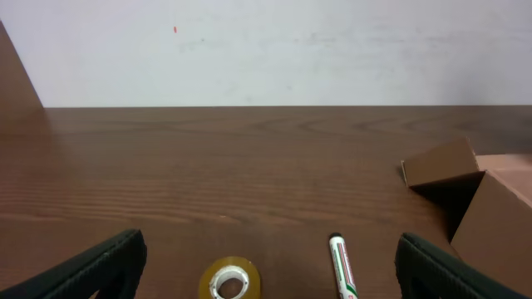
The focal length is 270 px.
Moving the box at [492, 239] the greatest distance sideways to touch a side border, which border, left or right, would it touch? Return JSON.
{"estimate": "left"}
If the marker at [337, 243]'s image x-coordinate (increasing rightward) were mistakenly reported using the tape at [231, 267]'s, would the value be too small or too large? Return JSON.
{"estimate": "too small"}
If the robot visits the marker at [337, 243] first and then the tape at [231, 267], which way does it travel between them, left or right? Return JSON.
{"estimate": "left"}
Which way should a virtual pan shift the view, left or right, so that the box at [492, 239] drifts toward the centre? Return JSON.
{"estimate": "right"}
